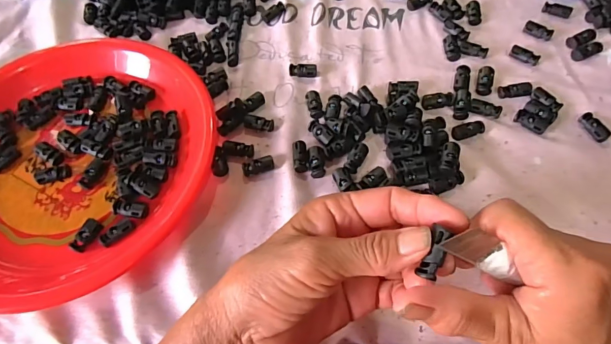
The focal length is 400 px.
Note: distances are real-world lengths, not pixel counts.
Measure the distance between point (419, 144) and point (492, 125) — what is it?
0.08 meters

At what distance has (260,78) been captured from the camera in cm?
39.4

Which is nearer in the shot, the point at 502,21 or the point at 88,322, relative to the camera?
the point at 88,322

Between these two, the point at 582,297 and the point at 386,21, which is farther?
the point at 386,21

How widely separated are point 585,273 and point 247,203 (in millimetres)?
236

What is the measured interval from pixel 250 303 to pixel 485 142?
0.25 metres

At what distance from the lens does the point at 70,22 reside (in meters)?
0.44

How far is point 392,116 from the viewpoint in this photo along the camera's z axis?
34.5cm

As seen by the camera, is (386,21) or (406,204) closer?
(406,204)

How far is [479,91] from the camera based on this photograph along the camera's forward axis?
0.37 metres

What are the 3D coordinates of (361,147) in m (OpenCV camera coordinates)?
(0.049, -0.022, 0.346)

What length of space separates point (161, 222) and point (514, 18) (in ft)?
1.32

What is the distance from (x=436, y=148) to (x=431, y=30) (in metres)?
0.15

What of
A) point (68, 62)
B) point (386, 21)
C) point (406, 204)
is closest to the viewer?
point (406, 204)

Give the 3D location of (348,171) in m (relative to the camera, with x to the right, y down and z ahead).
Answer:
(0.036, 0.000, 0.332)

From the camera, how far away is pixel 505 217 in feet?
0.64

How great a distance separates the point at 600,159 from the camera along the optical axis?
331 millimetres

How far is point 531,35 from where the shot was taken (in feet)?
1.30

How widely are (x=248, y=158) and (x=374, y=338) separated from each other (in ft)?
0.59

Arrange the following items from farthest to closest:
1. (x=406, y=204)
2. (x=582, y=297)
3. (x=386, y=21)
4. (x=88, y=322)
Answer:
(x=386, y=21), (x=88, y=322), (x=406, y=204), (x=582, y=297)

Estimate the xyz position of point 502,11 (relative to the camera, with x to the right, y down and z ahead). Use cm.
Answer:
(20.8, -17.0, 41.8)

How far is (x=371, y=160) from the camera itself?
1.135 feet

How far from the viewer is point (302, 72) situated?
388 millimetres
